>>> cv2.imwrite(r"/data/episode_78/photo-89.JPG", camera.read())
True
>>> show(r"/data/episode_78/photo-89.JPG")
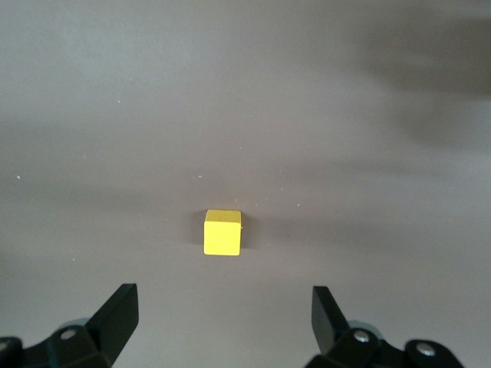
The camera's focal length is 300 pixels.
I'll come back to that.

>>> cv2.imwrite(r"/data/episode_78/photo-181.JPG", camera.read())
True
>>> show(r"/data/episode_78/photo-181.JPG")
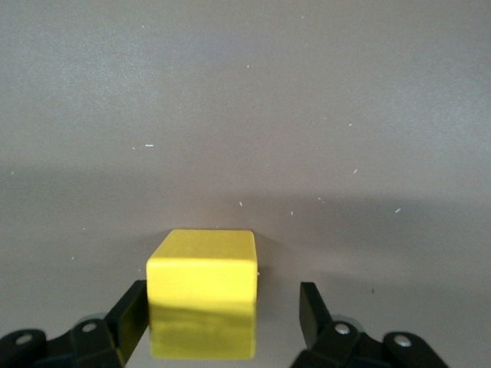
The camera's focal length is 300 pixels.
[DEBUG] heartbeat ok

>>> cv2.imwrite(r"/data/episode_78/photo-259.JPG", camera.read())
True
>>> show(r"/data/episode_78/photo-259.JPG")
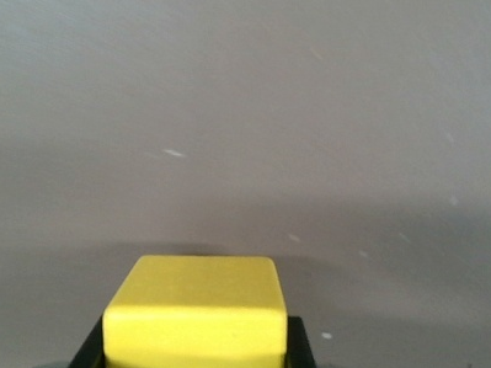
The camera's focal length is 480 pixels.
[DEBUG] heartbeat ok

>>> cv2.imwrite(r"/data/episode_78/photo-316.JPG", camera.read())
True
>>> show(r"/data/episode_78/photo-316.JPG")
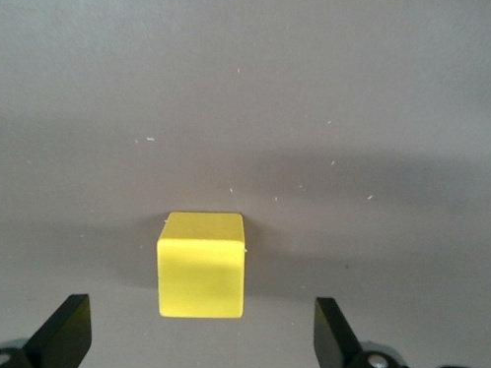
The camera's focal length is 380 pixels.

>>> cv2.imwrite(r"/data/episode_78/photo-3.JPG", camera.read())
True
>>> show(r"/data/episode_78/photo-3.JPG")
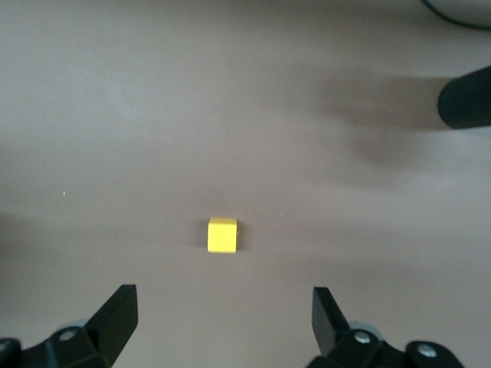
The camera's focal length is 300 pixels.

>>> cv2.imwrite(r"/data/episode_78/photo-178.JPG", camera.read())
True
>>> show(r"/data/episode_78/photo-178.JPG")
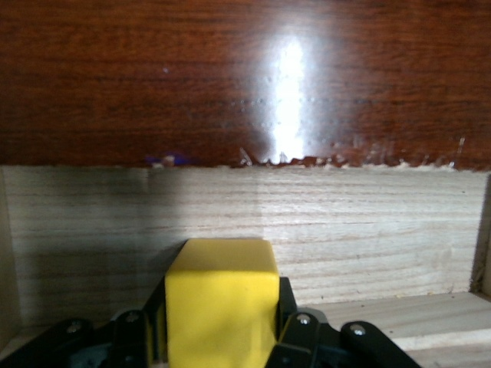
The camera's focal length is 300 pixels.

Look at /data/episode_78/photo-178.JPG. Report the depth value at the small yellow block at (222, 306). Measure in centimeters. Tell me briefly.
About 12.6 cm.
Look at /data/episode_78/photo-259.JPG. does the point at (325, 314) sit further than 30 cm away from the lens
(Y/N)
N
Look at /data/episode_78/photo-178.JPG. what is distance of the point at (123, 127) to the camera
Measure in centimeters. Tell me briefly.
7.8 cm.
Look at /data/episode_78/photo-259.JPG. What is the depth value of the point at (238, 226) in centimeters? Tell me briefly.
Its depth is about 20.6 cm.
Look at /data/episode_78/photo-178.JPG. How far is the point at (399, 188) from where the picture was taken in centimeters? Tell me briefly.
Its depth is about 18.9 cm.
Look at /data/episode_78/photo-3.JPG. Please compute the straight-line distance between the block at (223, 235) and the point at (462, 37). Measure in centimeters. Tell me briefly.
Estimated: 55.6 cm.
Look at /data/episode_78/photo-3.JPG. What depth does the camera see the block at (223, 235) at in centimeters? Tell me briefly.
Looks like 52.1 cm.
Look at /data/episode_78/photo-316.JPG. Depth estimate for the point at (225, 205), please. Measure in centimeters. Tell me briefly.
It's roughly 26.0 cm from the lens.
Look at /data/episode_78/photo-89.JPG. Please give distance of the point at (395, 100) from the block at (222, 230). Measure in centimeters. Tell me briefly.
My estimate is 29.7 cm.
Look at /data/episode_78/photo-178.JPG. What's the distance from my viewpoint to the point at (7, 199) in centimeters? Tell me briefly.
Estimated at 15.4 cm.
